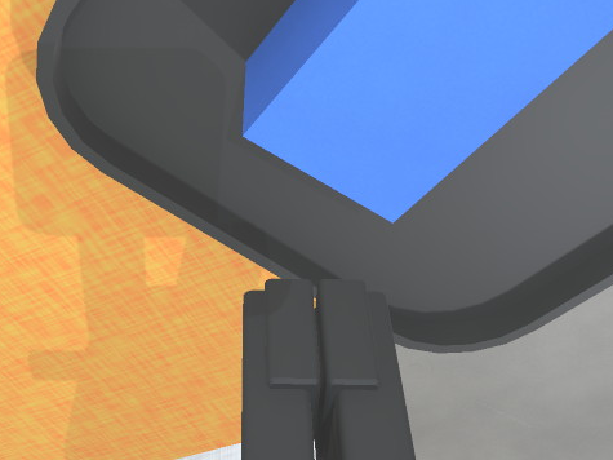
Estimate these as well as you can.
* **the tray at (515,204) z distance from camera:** 9 inches
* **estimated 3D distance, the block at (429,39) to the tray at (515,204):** 4 inches
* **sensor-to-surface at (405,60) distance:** 7 inches
